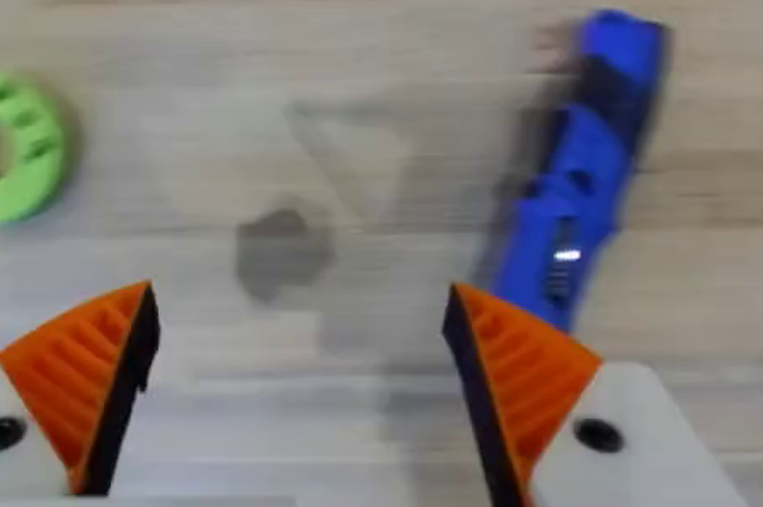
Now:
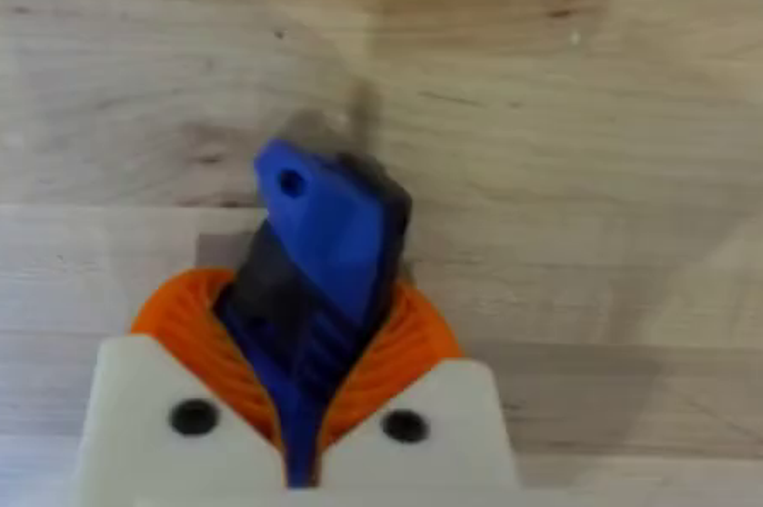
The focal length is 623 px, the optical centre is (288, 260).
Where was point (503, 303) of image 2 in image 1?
[694, 121]
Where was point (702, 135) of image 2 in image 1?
out of view
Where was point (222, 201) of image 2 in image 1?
[533, 68]
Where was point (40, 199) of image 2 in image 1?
[431, 74]
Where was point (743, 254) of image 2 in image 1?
out of view
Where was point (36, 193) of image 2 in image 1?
[430, 70]
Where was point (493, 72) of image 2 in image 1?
out of view
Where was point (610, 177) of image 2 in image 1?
[747, 41]
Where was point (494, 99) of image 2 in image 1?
[681, 3]
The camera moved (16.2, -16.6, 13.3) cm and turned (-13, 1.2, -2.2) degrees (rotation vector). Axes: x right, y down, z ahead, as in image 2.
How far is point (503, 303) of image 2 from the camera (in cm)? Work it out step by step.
Match in image 1: (694, 121)
Lens distortion: small
Without the rotation = (694, 121) rotated by (13, -1.2, 2.2) degrees = (714, -18)
Disparity in y = -18 − 303 = -321 px
Pixels from centre = -18 − 260 = -278 px
Depth = (focal length × move down − pixels from centre × move ahead) ÷ disparity = (623 × (-16.6) − (-278) × 13.3) ÷ (-321) = (-10341.8 − (-3697.4)) ÷ (-321) = -6644.4 ÷ (-321) = 20.7 cm
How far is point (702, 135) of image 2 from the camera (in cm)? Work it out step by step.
Match in image 1: out of view, so can't triangulate
Depth by eye ≈ 18.4 cm
